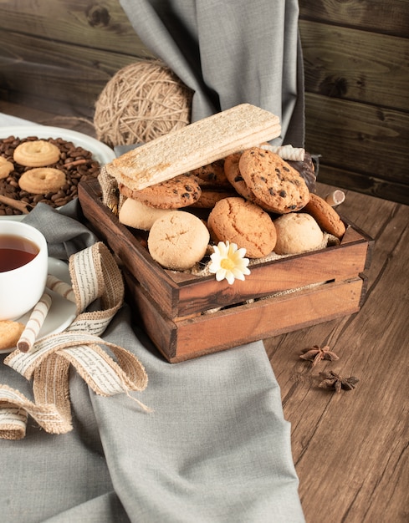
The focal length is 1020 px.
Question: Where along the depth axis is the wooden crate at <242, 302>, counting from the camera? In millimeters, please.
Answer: 845 mm

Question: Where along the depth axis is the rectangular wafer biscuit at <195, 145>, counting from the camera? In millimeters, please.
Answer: 871 mm

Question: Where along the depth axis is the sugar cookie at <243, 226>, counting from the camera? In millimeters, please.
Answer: 815 mm

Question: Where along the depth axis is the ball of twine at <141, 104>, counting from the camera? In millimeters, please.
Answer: 1147 mm

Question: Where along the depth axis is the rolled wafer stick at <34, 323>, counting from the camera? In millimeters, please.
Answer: 806 mm

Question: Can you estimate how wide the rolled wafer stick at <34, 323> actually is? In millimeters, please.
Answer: 12 mm

